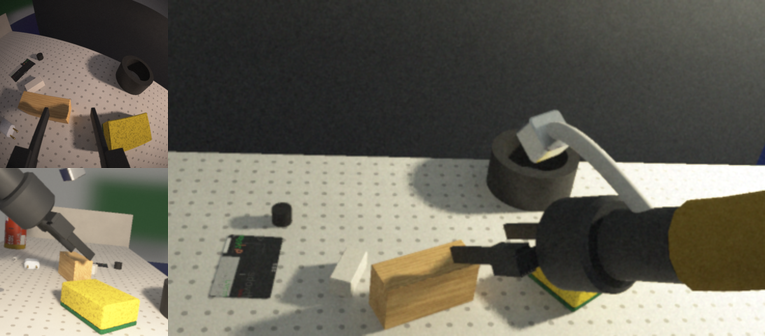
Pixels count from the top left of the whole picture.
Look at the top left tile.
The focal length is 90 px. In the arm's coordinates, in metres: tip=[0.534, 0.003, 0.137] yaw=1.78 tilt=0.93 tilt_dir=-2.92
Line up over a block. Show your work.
Block: at (43, 101)
Going straight down, the gripper lands at: (71, 119)
Gap right in the image ~ -0.046 m
Gap up in the image ~ 0.022 m
Image right, in the arm's axes = (cos(yaw), sin(yaw)) = (cos(1.78), sin(1.78)) = (-0.208, 0.978)
Image up, in the arm's axes = (-sin(yaw), cos(yaw)) = (-0.978, -0.208)
Move = gap right * image right + gap up * image up = -0.046 * (-0.208, 0.978) + 0.022 * (-0.978, -0.208) = (-0.012, -0.050) m
Goal = tip + move = (0.534, 0.003) + (-0.012, -0.050) = (0.522, -0.047) m
Length of the move = sqrt((-0.012)**2 + (-0.050)**2) = 0.051 m
Lined up already (within 0.02 m)? 0.051 >= 0.02, so no
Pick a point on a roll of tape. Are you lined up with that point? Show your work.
Roll of tape: at (129, 79)
Going straight down, the gripper lands at: (71, 119)
Gap right in the image ~ 0.134 m
Gap up in the image ~ 0.071 m
Image right, in the arm's axes = (cos(yaw), sin(yaw)) = (cos(1.78), sin(1.78)) = (-0.208, 0.978)
Image up, in the arm's axes = (-sin(yaw), cos(yaw)) = (-0.978, -0.208)
Move = gap right * image right + gap up * image up = 0.134 * (-0.208, 0.978) + 0.071 * (-0.978, -0.208) = (-0.097, 0.116) m
Goal = tip + move = (0.534, 0.003) + (-0.097, 0.116) = (0.437, 0.119) m
Length of the move = sqrt((-0.097)**2 + 0.116**2) = 0.151 m
Lined up (within 0.02 m)? 0.151 >= 0.02, so no
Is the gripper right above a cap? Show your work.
Cap: at (40, 56)
Going straight down, the gripper lands at: (71, 119)
Gap right in the image ~ -0.099 m
Gap up in the image ~ 0.179 m
Image right, in the arm's axes = (cos(yaw), sin(yaw)) = (cos(1.78), sin(1.78)) = (-0.208, 0.978)
Image up, in the arm's axes = (-sin(yaw), cos(yaw)) = (-0.978, -0.208)
Move = gap right * image right + gap up * image up = -0.099 * (-0.208, 0.978) + 0.179 * (-0.978, -0.208) = (-0.154, -0.134) m
Goal = tip + move = (0.534, 0.003) + (-0.154, -0.134) = (0.380, -0.131) m
Length of the move = sqrt((-0.154)**2 + (-0.134)**2) = 0.204 m
Lined up (within 0.02 m)? 0.204 >= 0.02, so no
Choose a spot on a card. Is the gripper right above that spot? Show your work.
Card: at (21, 69)
Going straight down, the gripper lands at: (71, 119)
Gap right in the image ~ -0.159 m
Gap up in the image ~ 0.142 m
Image right, in the arm's axes = (cos(yaw), sin(yaw)) = (cos(1.78), sin(1.78)) = (-0.208, 0.978)
Image up, in the arm's axes = (-sin(yaw), cos(yaw)) = (-0.978, -0.208)
Move = gap right * image right + gap up * image up = -0.159 * (-0.208, 0.978) + 0.142 * (-0.978, -0.208) = (-0.106, -0.185) m
Goal = tip + move = (0.534, 0.003) + (-0.106, -0.185) = (0.428, -0.182) m
Length of the move = sqrt((-0.106)**2 + (-0.185)**2) = 0.213 m
Lined up (within 0.02 m)? 0.213 >= 0.02, so no
